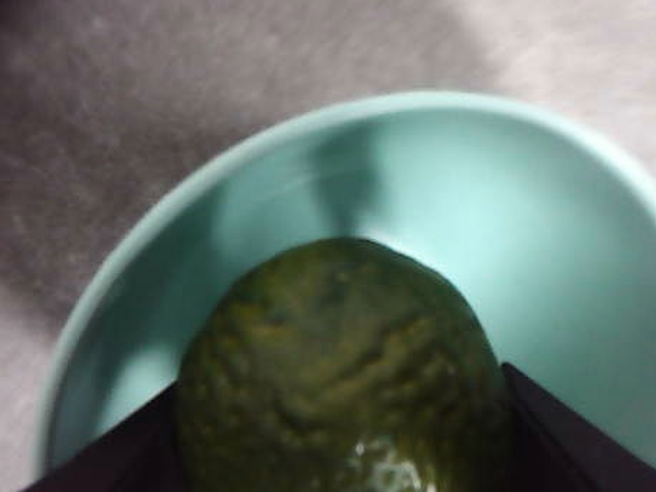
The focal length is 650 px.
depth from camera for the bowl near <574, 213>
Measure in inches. 6.5
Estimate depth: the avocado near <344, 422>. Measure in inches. 3.1
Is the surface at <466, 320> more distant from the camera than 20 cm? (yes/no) No
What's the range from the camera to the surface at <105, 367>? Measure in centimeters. 15.1
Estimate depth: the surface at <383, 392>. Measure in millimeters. 81
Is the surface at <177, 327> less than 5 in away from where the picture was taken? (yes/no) No
